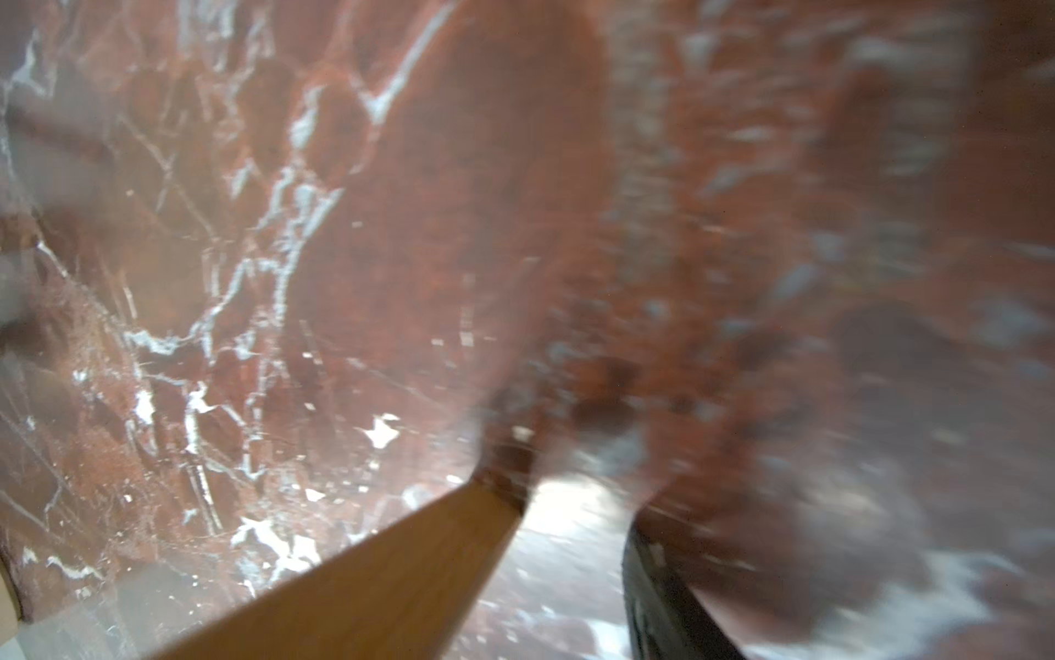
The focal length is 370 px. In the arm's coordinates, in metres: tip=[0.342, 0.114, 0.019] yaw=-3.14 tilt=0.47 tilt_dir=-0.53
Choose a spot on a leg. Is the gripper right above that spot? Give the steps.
Leg: pixel (371, 577)
Where the gripper would land: (517, 543)
Gap right in the image ~ -0.014 m
Gap up in the image ~ 0.015 m, after correcting for the viewing angle (in raw pixels, the point is below the landing spot)
Image right, in the arm's axes = (cos(yaw), sin(yaw)) = (cos(-3.14), sin(-3.14)) = (-1.000, -0.002)
Image up, in the arm's axes = (-sin(yaw), cos(yaw)) = (0.002, -1.000)
Move = gap right * image right + gap up * image up = -0.014 * (-1.000, -0.002) + 0.015 * (0.002, -1.000) = (0.014, -0.015) m
New position = tip + move = (0.342, 0.114) + (0.014, -0.015) = (0.356, 0.099) m
Distance to move = sqrt(0.014**2 + (-0.015)**2) = 0.021 m
Lined up (within 0.02 m)? 0.021 >= 0.02, so no
